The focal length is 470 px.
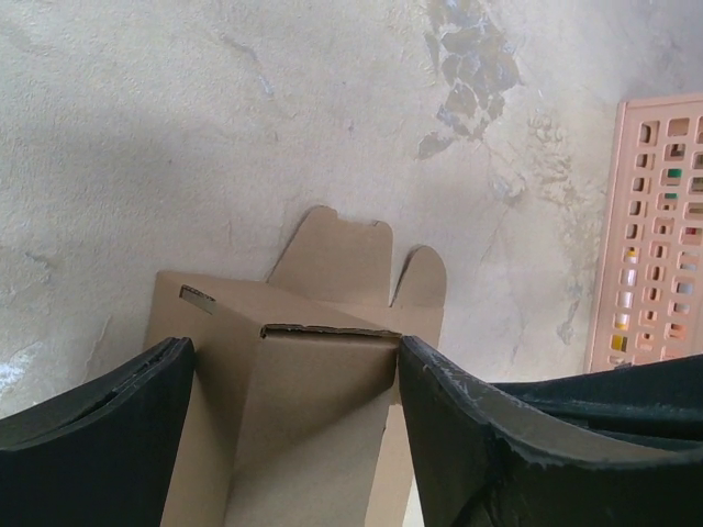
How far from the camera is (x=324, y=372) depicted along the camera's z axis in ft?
0.431

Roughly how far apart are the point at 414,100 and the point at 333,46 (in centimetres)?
6.3

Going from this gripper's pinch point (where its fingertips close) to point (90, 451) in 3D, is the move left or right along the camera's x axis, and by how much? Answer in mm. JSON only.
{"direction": "left", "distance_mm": 27}

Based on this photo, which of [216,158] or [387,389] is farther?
[216,158]

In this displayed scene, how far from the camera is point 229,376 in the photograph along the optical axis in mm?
127

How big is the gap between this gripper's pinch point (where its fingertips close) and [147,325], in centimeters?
8.0

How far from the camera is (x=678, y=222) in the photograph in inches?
16.31

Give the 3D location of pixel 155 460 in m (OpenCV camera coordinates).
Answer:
(-0.047, 0.047, 0.110)

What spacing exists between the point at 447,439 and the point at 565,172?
354 millimetres

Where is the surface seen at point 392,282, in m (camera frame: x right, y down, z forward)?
(0.024, 0.011, 0.283)

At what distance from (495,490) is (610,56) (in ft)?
1.487

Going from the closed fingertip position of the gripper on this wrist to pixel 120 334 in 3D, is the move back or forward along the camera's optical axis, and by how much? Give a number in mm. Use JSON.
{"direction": "forward", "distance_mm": 36}

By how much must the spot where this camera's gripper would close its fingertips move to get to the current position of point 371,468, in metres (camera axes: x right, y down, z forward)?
(0.024, 0.038, 0.001)

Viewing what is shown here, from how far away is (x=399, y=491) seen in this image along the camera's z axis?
30.8 cm

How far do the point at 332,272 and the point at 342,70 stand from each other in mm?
103

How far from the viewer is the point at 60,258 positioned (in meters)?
0.166

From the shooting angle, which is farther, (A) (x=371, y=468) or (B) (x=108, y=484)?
(A) (x=371, y=468)

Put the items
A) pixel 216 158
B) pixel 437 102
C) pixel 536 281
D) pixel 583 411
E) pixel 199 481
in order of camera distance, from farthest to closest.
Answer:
pixel 536 281
pixel 437 102
pixel 216 158
pixel 583 411
pixel 199 481

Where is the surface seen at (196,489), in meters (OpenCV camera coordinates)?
(-0.045, 0.065, 0.132)

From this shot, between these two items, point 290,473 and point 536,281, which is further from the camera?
point 536,281

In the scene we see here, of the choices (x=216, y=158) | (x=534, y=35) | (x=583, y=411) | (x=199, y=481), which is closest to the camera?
(x=199, y=481)

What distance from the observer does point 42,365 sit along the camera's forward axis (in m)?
0.167

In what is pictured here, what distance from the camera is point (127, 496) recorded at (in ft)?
0.305

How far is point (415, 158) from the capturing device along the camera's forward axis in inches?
11.05

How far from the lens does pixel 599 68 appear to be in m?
0.411

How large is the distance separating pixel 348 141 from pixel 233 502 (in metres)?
0.181

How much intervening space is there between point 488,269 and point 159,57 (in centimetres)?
25.3
